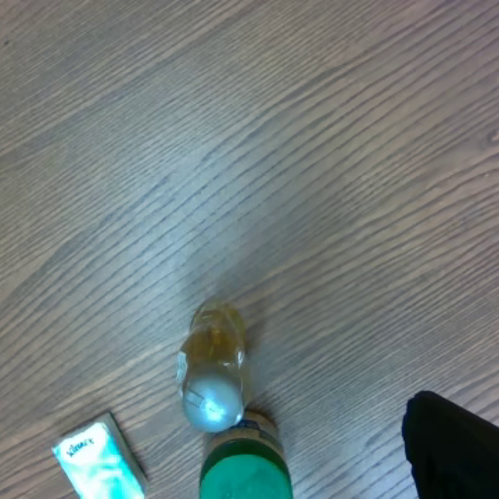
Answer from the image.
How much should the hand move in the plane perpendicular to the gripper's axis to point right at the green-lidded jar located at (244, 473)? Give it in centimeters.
right by 3.6 cm and down by 19.8 cm
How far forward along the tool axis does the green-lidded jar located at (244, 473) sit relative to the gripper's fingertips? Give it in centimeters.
approx. 14.4 cm
